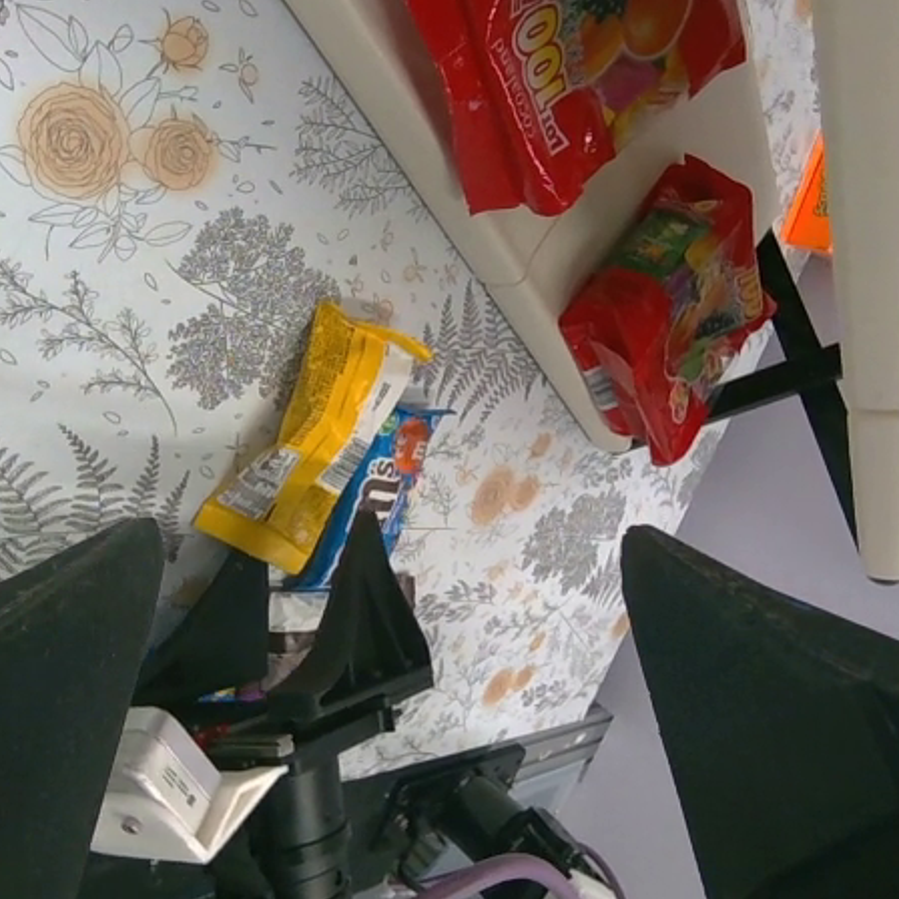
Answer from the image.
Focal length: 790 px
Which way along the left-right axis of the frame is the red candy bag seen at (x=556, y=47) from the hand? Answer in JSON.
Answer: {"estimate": "right"}
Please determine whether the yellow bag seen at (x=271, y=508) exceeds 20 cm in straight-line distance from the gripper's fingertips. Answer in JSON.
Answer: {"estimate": true}
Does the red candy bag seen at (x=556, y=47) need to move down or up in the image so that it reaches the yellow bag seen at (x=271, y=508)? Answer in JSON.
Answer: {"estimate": "down"}
